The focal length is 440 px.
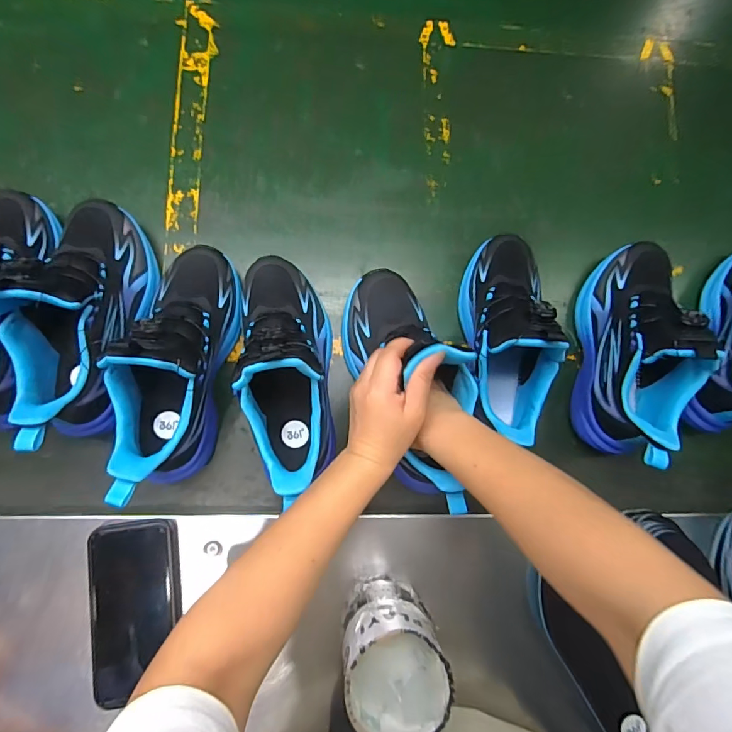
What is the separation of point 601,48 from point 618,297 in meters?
0.352

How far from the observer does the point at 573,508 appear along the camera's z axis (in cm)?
26.9

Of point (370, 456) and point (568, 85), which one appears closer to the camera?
point (370, 456)

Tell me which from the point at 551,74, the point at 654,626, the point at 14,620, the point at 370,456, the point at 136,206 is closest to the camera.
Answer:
the point at 654,626

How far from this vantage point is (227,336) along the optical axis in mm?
454

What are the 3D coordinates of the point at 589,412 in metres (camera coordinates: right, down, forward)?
(0.246, 0.051, 0.481)

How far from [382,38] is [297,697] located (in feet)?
2.488

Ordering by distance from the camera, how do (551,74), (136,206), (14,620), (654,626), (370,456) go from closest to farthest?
1. (654,626)
2. (370,456)
3. (14,620)
4. (136,206)
5. (551,74)

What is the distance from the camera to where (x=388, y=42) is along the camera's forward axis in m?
0.553

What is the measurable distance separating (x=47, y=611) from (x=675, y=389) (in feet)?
2.184

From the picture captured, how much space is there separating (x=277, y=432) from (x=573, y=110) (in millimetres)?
542

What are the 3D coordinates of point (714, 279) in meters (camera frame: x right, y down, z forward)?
(0.422, -0.105, 0.530)

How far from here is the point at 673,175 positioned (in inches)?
21.91

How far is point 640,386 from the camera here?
0.495 m

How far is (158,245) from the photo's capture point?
0.495m

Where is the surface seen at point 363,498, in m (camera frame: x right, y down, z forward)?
(-0.002, 0.105, 0.347)

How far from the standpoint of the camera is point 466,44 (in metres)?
0.558

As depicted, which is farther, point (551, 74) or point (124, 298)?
point (551, 74)

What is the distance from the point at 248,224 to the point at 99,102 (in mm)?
225

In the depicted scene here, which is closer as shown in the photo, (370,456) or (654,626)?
(654,626)

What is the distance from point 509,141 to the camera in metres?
0.546

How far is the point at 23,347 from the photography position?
389 mm

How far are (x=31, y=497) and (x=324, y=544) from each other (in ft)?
1.100
